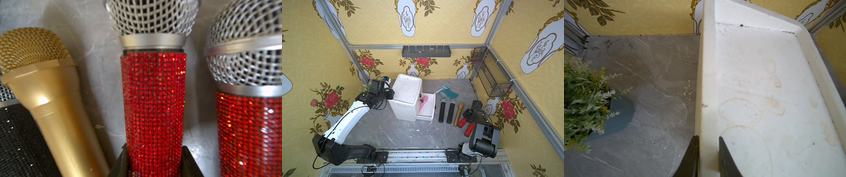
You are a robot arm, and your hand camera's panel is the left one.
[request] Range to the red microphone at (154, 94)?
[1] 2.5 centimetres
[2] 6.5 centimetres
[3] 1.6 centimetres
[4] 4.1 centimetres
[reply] [2] 6.5 centimetres
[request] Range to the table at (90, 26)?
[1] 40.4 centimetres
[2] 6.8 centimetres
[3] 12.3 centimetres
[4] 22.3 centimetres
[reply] [3] 12.3 centimetres
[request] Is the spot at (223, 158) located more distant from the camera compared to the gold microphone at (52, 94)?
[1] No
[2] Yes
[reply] [1] No
